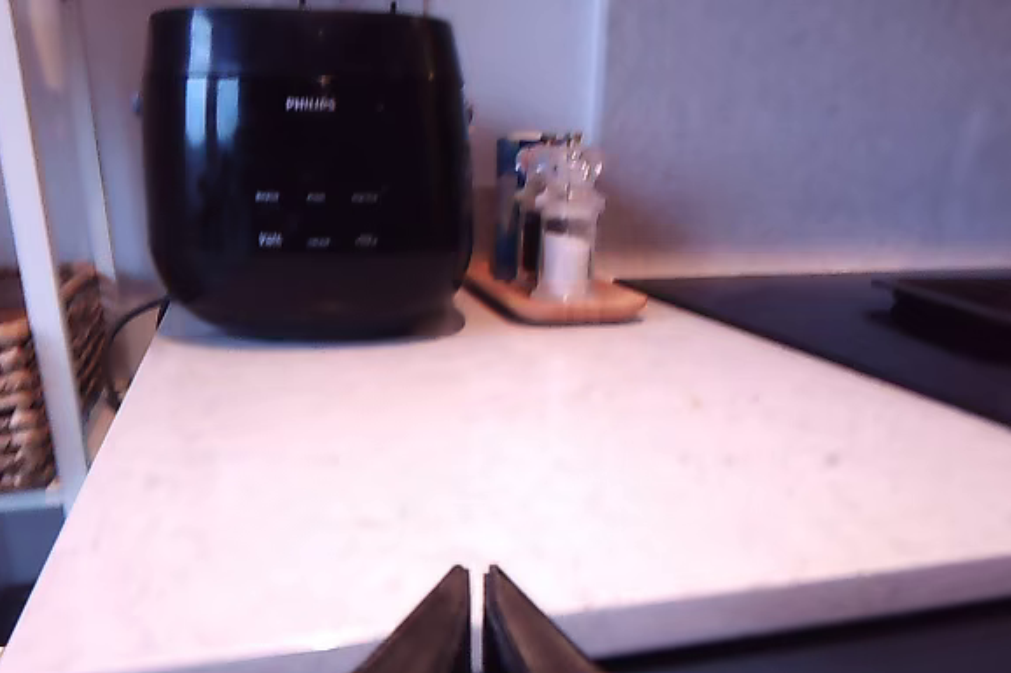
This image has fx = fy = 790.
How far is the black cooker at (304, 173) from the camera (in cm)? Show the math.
Physical size ≈ 22.0 cm
Endpoints: (144, 173), (471, 173)
Size in the image = 471 − 144 = 327 px
Distance = focal length × physical size / size in the image = 790 × 22.0 / 327 = 53.1 cm
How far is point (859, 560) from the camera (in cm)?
27.8
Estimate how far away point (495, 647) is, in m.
0.106
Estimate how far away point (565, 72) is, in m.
0.845
